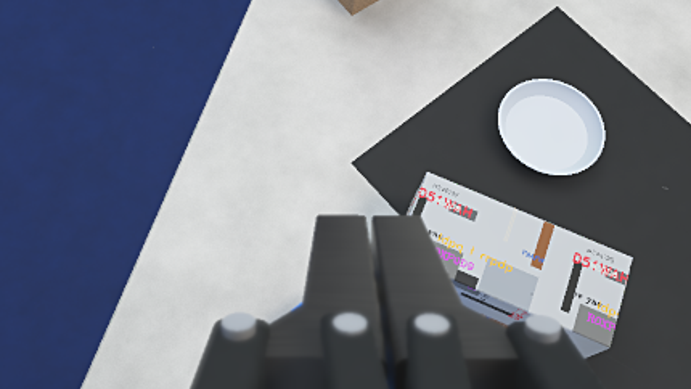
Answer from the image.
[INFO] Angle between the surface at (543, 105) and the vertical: 89 degrees
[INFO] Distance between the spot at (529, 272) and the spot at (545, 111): 17.4 cm
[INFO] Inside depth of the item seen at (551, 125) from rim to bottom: 1.1 cm
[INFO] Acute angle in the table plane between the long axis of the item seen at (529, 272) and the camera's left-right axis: 23 degrees
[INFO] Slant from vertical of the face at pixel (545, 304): 90 degrees
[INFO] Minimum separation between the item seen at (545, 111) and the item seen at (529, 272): 6.1 cm
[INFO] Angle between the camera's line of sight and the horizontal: 67 degrees
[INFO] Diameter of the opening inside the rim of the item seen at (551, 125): 8.4 cm
